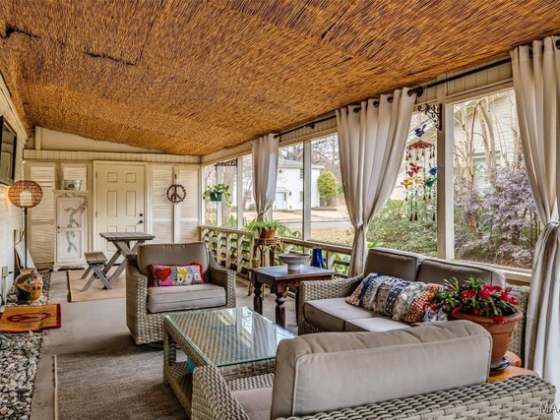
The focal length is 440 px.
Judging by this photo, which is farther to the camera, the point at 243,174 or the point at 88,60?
the point at 243,174

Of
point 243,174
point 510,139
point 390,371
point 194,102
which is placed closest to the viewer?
point 390,371

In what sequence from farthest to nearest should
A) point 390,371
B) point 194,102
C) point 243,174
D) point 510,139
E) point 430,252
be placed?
point 243,174
point 194,102
point 430,252
point 510,139
point 390,371

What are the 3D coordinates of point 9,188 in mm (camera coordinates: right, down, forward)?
(-3649, -292, 6024)

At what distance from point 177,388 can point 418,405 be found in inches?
74.3

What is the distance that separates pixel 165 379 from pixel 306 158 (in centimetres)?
341

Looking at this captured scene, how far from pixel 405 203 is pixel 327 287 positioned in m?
1.27

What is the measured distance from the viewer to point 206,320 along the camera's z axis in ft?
10.3

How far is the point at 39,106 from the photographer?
6991mm

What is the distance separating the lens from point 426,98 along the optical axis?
3.83 meters

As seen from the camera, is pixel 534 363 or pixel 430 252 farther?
pixel 430 252

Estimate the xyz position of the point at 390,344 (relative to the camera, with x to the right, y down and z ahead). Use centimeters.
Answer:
(33, 40, 131)

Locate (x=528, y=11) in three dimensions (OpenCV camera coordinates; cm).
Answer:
(136, -109, 239)

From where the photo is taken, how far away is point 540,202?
110 inches

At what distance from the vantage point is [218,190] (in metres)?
8.24

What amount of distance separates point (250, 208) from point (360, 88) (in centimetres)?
415

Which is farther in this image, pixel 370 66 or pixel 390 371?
pixel 370 66

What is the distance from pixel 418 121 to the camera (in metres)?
4.26

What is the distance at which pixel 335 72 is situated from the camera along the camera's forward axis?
12.2ft

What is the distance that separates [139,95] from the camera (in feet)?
18.3

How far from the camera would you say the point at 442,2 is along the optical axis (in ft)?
7.98

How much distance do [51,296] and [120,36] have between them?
4.01 metres

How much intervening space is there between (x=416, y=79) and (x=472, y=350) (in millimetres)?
2832
